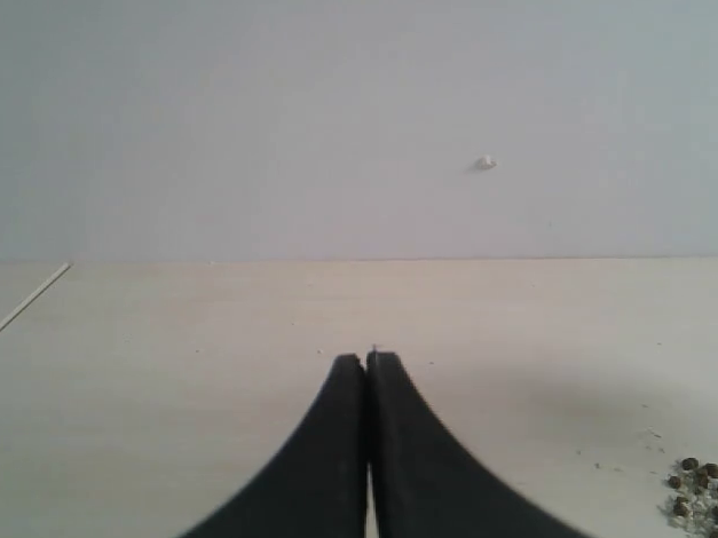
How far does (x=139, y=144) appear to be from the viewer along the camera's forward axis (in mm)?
642

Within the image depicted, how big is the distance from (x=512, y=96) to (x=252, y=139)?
0.962 feet

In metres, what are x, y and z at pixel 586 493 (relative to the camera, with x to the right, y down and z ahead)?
(0.148, 0.146, 0.376)

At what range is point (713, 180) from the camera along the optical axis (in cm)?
65.7

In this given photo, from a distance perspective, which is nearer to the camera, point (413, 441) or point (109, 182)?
point (413, 441)

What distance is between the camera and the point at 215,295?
634 millimetres

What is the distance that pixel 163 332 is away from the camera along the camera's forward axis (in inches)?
22.28

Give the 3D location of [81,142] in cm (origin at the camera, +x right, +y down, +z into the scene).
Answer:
(-31.5, -14.4, 64.1)

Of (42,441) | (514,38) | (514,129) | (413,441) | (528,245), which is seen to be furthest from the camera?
(528,245)

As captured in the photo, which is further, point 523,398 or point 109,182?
point 109,182

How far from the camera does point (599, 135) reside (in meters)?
0.633

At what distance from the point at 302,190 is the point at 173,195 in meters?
0.155

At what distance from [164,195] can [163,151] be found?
0.178 feet

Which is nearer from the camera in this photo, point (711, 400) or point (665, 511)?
point (665, 511)

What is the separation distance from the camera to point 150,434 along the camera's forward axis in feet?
1.427

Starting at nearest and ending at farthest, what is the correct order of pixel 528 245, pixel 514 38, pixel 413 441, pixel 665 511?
1. pixel 413 441
2. pixel 665 511
3. pixel 514 38
4. pixel 528 245

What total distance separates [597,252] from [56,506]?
0.618 m

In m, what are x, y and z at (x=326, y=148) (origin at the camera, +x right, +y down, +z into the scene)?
(-0.037, -0.139, 0.642)

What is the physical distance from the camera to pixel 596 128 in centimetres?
62.9

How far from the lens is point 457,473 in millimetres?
74

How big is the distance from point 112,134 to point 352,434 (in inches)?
25.24

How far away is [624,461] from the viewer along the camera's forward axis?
1.313ft

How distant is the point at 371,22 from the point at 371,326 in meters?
0.313
